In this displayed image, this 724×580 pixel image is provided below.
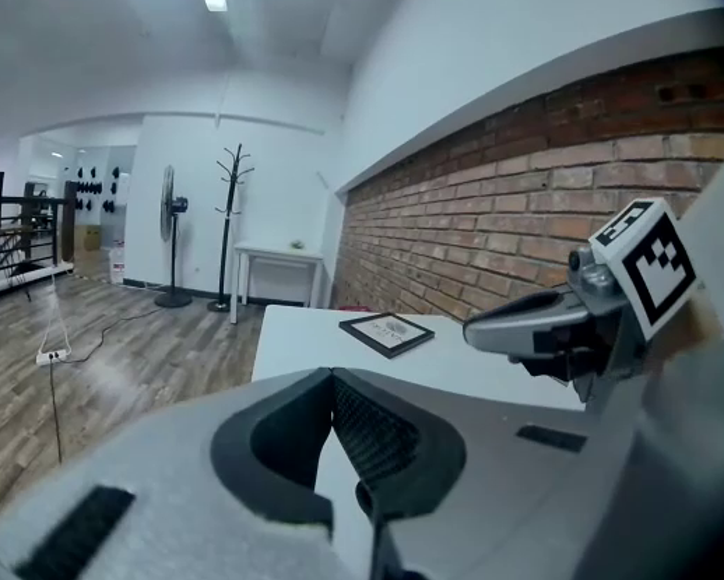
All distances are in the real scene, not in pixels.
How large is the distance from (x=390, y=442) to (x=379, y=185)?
5.160ft

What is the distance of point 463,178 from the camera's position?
2.313ft

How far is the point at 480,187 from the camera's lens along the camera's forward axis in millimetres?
637

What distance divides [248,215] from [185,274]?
3.460ft

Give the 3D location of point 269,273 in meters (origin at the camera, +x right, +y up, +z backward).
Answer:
(-1.065, 0.181, -2.263)

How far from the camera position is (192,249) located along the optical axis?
1902 millimetres

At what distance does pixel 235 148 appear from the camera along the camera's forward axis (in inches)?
69.33

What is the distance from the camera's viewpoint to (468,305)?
674mm

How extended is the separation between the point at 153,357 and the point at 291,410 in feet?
5.597

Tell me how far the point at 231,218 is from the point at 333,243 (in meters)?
1.199

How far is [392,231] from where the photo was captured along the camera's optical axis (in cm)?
120.4

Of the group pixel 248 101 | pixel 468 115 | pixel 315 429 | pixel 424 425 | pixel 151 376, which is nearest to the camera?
pixel 424 425

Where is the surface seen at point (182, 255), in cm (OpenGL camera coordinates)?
(-205.4, 36.2, -188.0)

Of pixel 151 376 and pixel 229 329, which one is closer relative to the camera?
pixel 151 376

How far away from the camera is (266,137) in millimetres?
1836

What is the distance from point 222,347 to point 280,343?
4.652 ft

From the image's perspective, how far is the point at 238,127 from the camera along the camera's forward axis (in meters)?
1.699

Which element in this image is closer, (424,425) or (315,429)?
(424,425)

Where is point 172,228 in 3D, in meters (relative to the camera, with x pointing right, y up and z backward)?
(-2.007, 0.621, -1.646)

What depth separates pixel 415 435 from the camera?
63 mm

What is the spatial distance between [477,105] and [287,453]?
838mm

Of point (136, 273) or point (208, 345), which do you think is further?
point (136, 273)

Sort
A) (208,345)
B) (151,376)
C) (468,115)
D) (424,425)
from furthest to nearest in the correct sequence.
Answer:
(208,345)
(151,376)
(468,115)
(424,425)
